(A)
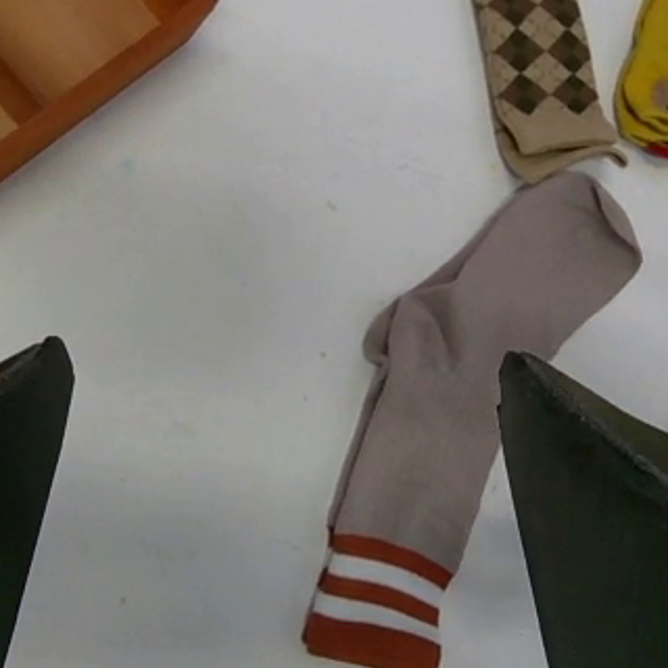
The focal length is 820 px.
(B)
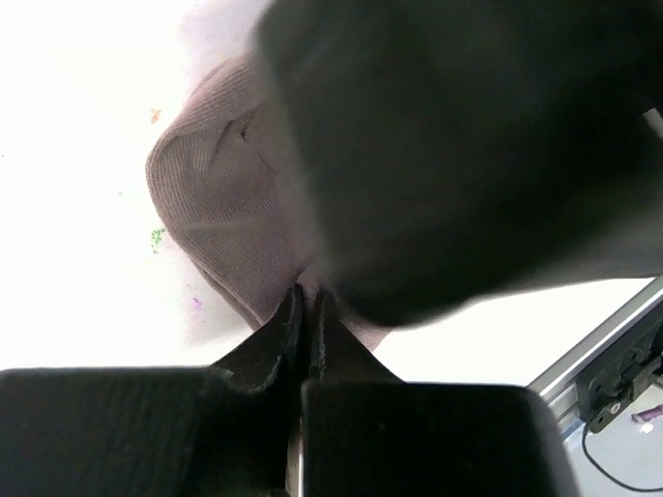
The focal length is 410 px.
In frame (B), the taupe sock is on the left.
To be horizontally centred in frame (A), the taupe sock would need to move left.
